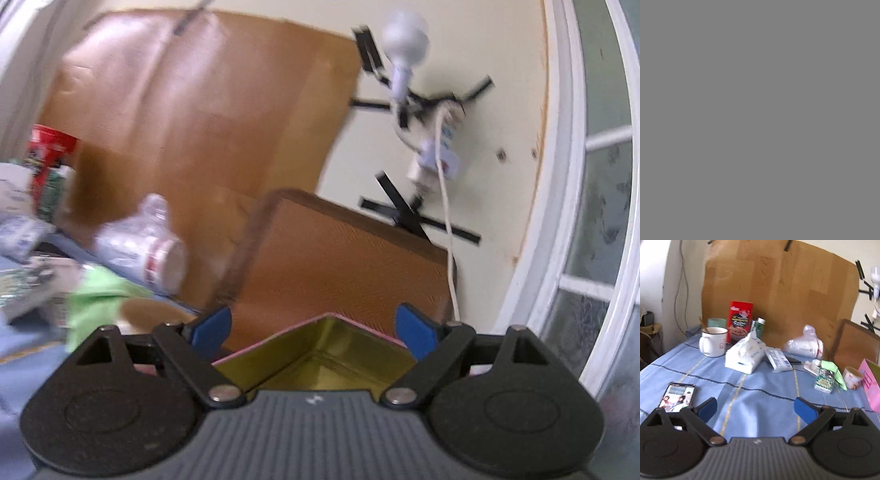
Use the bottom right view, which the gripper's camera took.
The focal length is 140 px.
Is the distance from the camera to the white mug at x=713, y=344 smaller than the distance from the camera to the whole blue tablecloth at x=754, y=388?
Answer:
no
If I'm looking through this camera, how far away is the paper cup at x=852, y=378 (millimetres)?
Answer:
Somewhere near 404 mm.
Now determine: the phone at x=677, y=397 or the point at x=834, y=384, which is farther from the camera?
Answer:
The point at x=834, y=384.
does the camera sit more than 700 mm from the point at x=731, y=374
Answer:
no
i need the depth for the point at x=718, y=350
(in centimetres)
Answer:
It's 44.4 cm away.
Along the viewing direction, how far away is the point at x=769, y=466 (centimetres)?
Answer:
Close to 3.8 cm.
